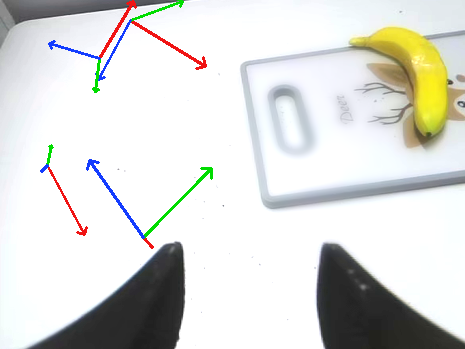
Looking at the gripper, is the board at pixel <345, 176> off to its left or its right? right
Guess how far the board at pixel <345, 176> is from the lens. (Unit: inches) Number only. 15
